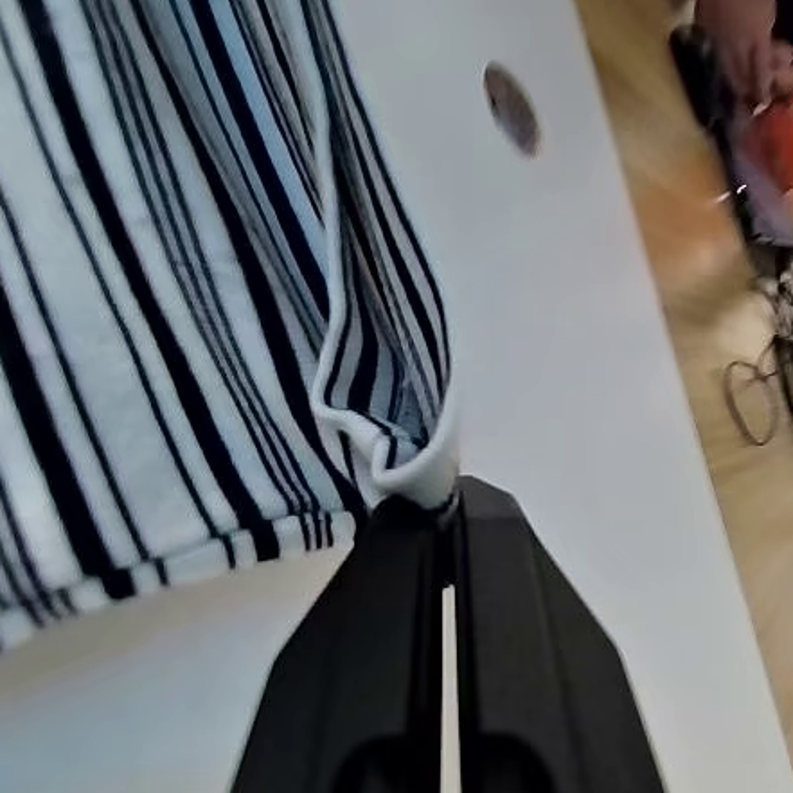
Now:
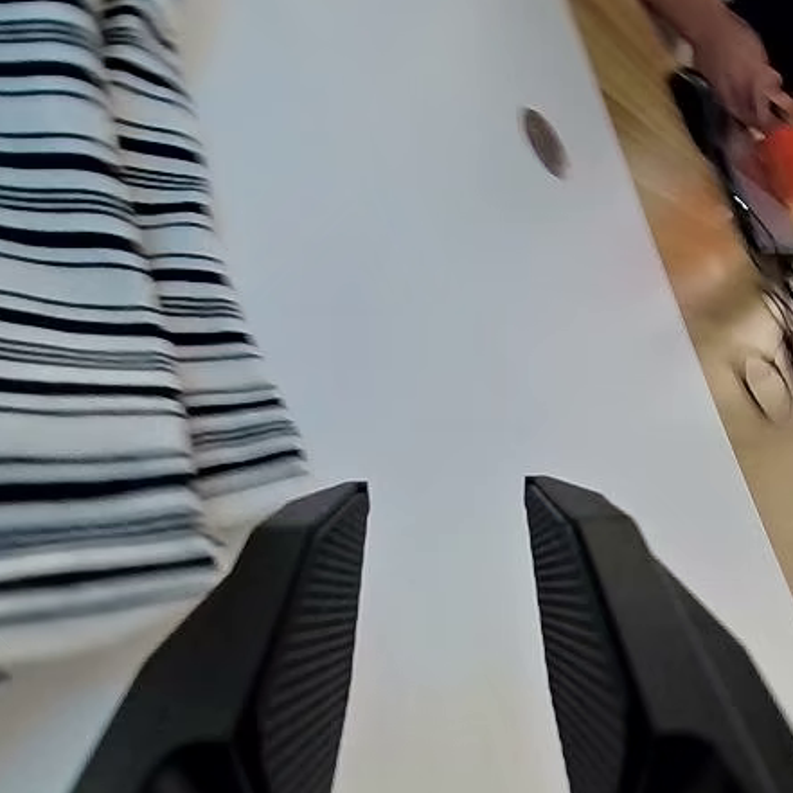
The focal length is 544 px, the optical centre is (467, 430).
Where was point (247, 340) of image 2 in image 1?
moved
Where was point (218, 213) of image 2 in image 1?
moved
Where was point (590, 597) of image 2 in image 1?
on the gripper
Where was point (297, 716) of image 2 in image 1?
on the gripper
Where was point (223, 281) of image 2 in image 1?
moved
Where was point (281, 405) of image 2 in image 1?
moved
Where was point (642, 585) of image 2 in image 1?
on the gripper
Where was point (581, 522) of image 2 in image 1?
on the gripper
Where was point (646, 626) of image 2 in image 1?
on the gripper
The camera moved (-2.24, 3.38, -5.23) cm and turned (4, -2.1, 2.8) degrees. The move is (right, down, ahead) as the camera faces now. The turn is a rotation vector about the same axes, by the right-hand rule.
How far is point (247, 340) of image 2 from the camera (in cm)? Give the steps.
Same point in image 1: it moved, so can't triangulate
Depth by eye ≈ 15.6 cm
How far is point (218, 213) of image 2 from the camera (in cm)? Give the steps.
Same point in image 1: it moved, so can't triangulate
Depth by eye ≈ 16.4 cm
